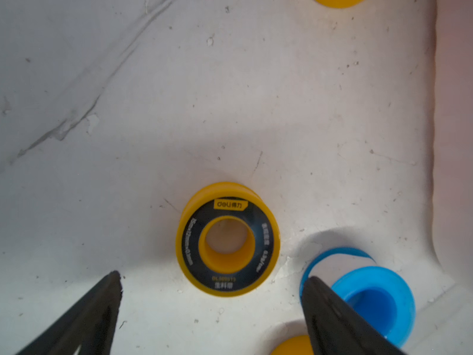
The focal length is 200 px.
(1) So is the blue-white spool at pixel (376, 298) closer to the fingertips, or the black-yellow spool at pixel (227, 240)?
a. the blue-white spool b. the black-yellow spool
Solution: b
